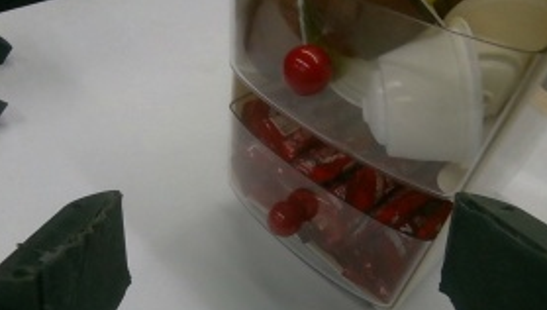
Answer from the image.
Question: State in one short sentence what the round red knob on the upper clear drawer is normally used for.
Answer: It is used for pulling the drawer open.

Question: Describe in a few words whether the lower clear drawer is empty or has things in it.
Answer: It has things in it.

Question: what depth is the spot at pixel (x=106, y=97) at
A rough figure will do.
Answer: Roughly 0.35 m

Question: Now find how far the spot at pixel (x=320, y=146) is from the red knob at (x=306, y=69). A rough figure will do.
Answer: Roughly 0.04 m

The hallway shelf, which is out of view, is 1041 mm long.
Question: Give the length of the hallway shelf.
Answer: 1041 mm

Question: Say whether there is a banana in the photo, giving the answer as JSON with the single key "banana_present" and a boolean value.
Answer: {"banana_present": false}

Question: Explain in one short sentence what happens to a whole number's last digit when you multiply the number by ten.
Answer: It moves to the tens place, and the new last digit is zero.

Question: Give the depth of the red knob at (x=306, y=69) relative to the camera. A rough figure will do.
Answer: Roughly 0.16 m

